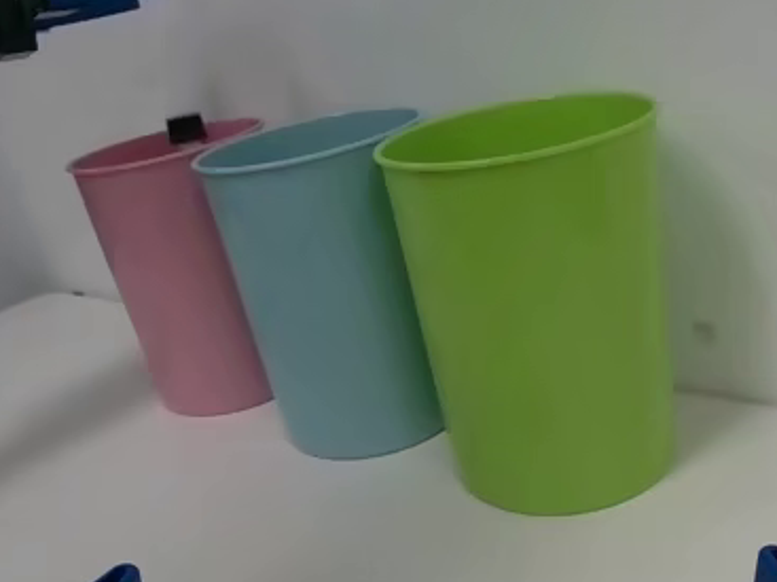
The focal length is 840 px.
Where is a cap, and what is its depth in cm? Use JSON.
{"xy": [185, 121], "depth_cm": 68.7}
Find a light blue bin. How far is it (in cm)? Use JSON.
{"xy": [327, 284], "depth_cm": 54.3}
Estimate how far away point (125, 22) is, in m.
0.803
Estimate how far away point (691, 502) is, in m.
0.501
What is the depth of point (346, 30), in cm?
65.4
